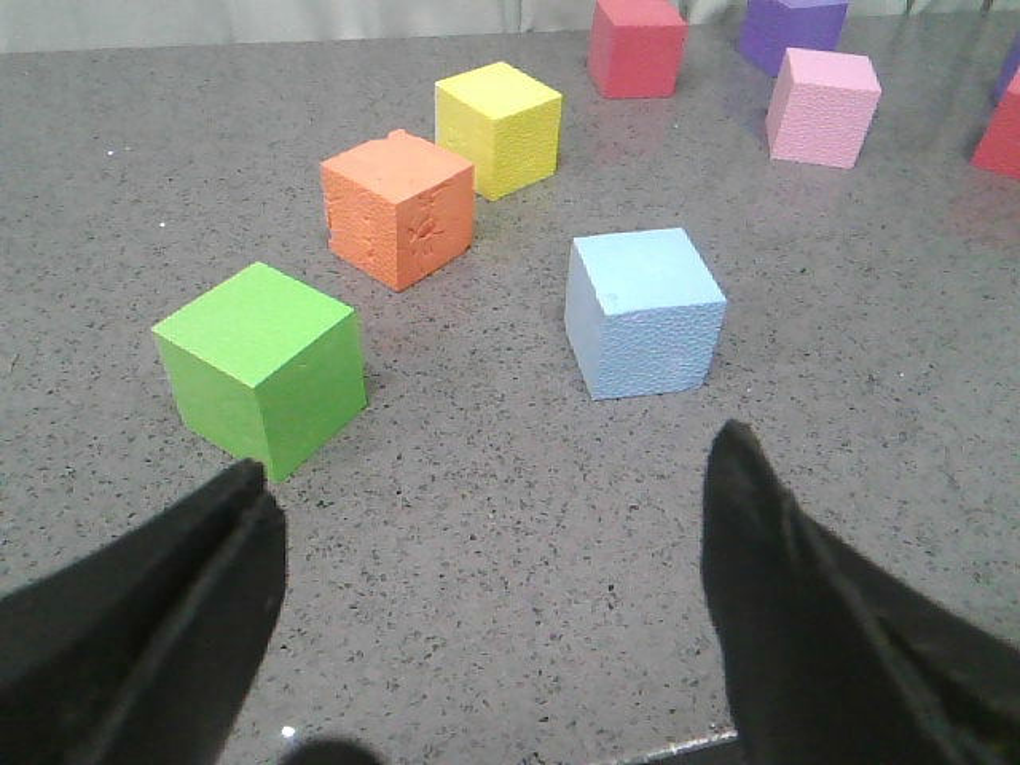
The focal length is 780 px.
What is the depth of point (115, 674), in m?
0.073
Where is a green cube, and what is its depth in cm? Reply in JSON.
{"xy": [260, 354], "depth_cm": 32.0}
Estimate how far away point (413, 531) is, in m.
0.333
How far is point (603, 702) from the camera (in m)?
0.285
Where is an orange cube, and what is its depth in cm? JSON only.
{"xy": [399, 192], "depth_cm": 41.7}
